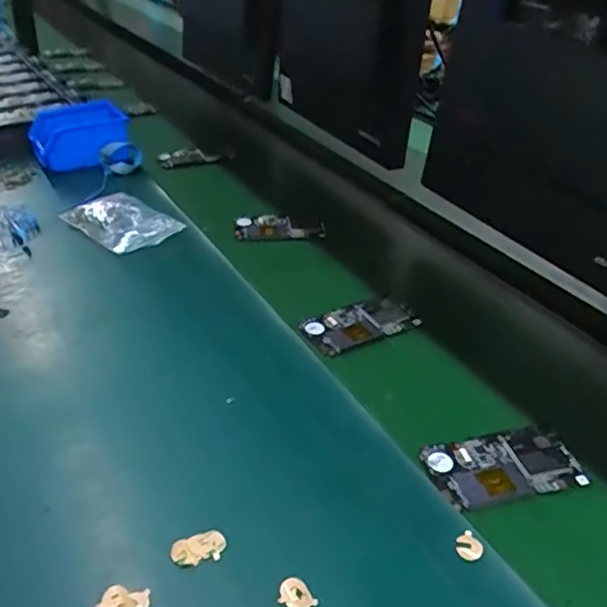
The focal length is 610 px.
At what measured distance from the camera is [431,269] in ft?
2.848

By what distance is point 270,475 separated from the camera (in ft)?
1.562

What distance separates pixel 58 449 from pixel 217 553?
16.7 centimetres

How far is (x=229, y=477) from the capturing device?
1.548 feet

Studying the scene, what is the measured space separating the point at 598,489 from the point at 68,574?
0.404 meters

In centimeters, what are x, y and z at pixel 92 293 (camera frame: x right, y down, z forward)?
(-22.9, -1.1, 65.9)

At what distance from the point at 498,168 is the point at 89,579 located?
1.961ft

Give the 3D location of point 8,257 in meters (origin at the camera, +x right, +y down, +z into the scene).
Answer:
(-0.356, -0.056, 0.733)

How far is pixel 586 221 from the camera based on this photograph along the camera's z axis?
62.6 cm

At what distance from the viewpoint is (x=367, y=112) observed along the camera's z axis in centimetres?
93.8

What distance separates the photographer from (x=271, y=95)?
124.8 centimetres

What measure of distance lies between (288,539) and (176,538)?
0.079 m

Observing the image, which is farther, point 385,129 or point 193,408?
point 385,129

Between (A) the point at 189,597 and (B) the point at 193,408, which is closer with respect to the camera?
(A) the point at 189,597

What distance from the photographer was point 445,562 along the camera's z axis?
41.4cm

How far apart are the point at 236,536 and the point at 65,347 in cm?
28.4

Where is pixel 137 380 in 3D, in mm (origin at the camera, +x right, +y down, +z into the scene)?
(-155, 72, 568)

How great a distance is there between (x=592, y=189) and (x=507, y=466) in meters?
0.302

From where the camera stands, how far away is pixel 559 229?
0.665 metres

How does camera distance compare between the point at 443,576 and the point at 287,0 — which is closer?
the point at 443,576

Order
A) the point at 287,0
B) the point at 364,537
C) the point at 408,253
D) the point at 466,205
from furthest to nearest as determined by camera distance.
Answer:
1. the point at 287,0
2. the point at 408,253
3. the point at 466,205
4. the point at 364,537

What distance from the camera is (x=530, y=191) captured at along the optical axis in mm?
687

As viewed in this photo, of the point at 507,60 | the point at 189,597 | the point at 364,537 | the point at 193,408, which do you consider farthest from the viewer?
the point at 507,60
